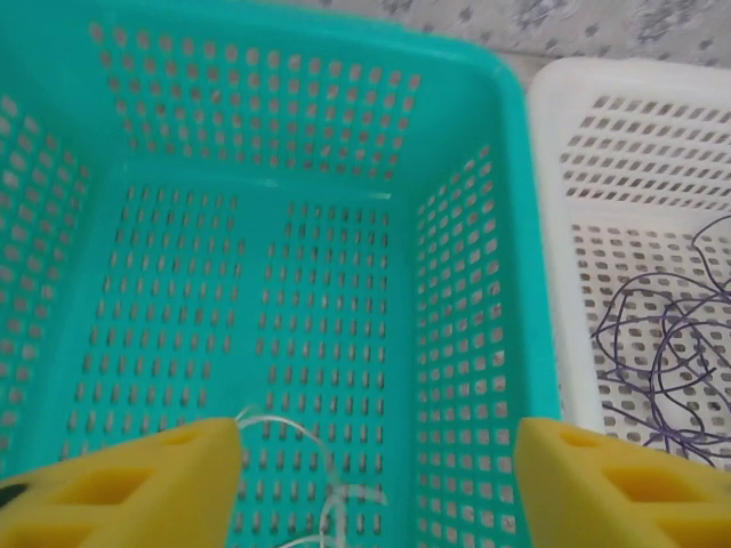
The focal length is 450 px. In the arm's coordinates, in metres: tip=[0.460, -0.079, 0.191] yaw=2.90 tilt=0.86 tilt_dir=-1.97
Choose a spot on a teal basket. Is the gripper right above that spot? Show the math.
Teal basket: pixel (267, 208)
Going straight down, the gripper lands at: (325, 455)
Error right in the picture ≈ -0.043 m
Error up in the picture ≈ 0.148 m
Picture right, in the arm's axes = (cos(yaw), sin(yaw)) = (cos(2.90), sin(2.90)) = (-0.971, 0.239)
Picture up, in the arm's axes = (-sin(yaw), cos(yaw)) = (-0.239, -0.971)
Move = error right * picture right + error up * picture up = -0.043 * (-0.971, 0.239) + 0.148 * (-0.239, -0.971) = (0.006, -0.154) m
Target = tip + move = (0.460, -0.079) + (0.006, -0.154) = (0.466, -0.233) m
Length of the move = sqrt(0.006^2 + (-0.154)^2) = 0.154 m
Lined up (within 0.02 m)? 0.154 >= 0.02, so no
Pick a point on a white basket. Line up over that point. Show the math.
White basket: pixel (633, 134)
Going straight down, the gripper lands at: (325, 455)
Error right in the picture ≈ 0.182 m
Error up in the picture ≈ 0.187 m
Picture right, in the arm's axes = (cos(yaw), sin(yaw)) = (cos(2.90), sin(2.90)) = (-0.971, 0.239)
Picture up, in the arm's axes = (-sin(yaw), cos(yaw)) = (-0.239, -0.971)
Move = error right * picture right + error up * picture up = 0.182 * (-0.971, 0.239) + 0.187 * (-0.239, -0.971) = (-0.221, -0.138) m
Target = tip + move = (0.460, -0.079) + (-0.221, -0.138) = (0.239, -0.217) m
Length of the move = sqrt((-0.221)^2 + (-0.138)^2) = 0.261 m
Lined up to begin with (within 0.02 m)? 0.261 >= 0.02, so no
